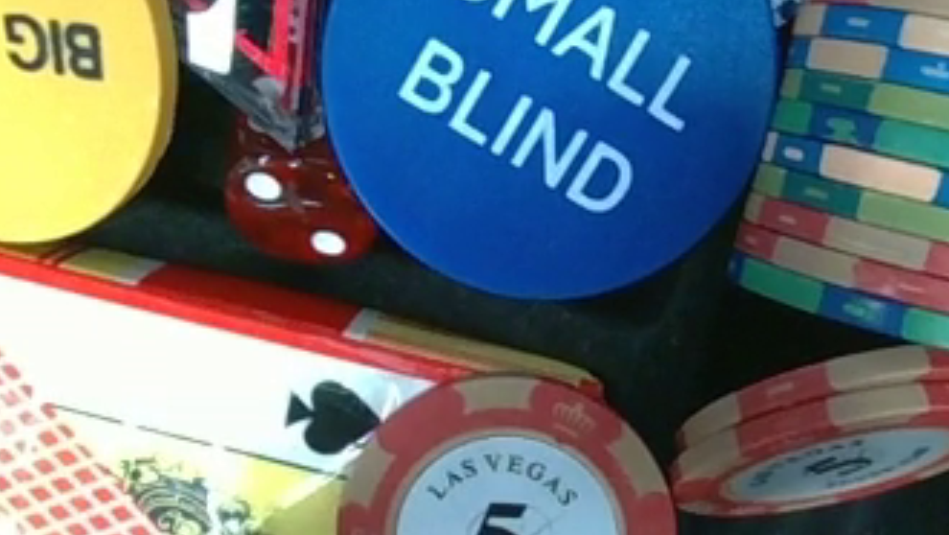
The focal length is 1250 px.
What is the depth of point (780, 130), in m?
0.13
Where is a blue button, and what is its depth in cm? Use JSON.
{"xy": [550, 24], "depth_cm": 13.0}
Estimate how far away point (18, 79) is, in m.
0.13
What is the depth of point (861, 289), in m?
0.12
